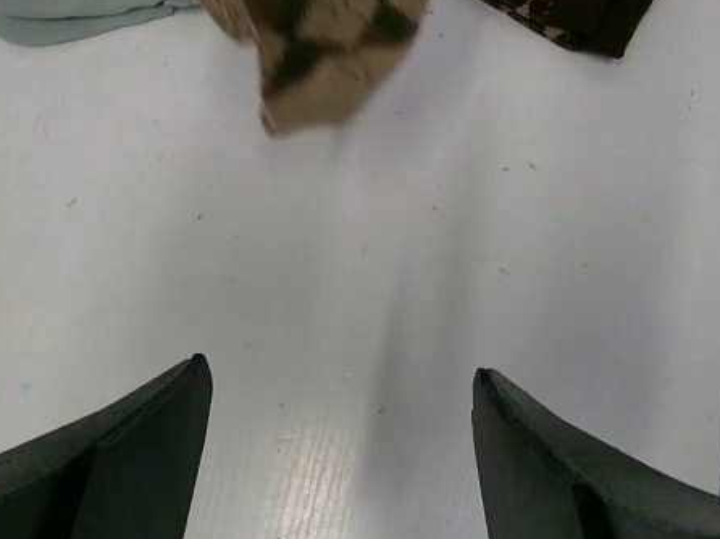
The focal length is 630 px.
- tool tip to the argyle sock at x=330, y=13 along axis: 12.2cm
- the argyle sock at x=330, y=13 horizontal offset from tool tip: Left 0.7cm
